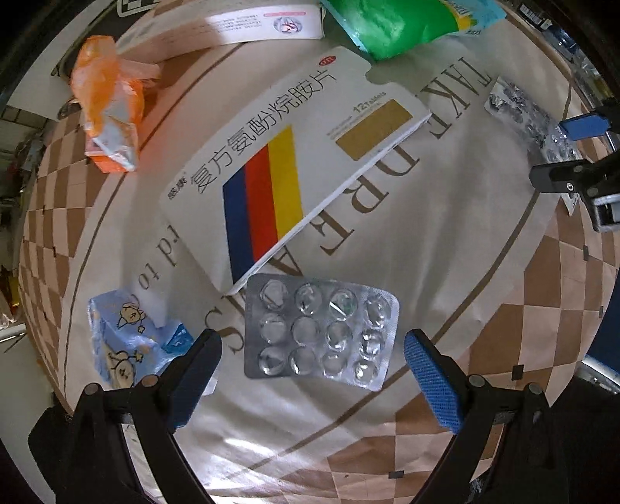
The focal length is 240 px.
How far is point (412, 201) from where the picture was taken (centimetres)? 7.9 centimeters.
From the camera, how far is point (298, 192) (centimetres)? 8.6 centimeters.
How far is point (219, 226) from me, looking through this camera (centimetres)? 9.1 centimeters.
